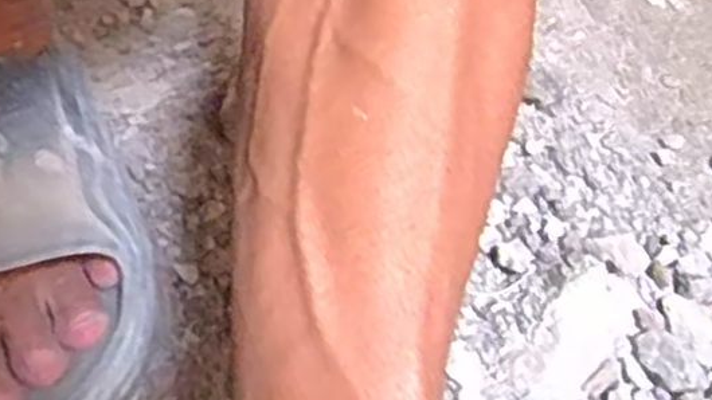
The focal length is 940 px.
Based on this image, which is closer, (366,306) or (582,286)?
(366,306)

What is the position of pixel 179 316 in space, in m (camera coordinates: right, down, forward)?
(-0.072, 0.047, 0.410)

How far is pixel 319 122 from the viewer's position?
0.770ft

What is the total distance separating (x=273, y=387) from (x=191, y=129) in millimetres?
261

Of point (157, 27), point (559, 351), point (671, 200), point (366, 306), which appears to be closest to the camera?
point (366, 306)

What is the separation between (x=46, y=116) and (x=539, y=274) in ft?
0.716

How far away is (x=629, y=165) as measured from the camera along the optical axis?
0.461 metres

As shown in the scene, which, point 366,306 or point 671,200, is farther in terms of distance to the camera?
point 671,200

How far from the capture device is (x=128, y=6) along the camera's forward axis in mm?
537

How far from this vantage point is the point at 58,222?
0.377 meters

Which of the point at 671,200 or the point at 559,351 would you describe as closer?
the point at 559,351

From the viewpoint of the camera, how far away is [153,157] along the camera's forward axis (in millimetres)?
457

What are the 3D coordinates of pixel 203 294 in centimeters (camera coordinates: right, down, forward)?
(-6.4, 3.9, 41.6)

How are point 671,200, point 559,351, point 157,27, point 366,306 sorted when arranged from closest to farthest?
1. point 366,306
2. point 559,351
3. point 671,200
4. point 157,27

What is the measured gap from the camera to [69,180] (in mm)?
391

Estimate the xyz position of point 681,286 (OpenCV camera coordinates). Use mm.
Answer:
(148, 39, 421)

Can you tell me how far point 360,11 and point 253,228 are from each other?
61mm

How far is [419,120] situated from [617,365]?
0.212m

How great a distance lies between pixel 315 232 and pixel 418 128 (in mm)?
35

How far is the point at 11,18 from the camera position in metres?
0.393

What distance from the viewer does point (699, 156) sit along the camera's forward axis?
46.4 cm

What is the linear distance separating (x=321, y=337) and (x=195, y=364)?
0.184 meters

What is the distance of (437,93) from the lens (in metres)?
0.229
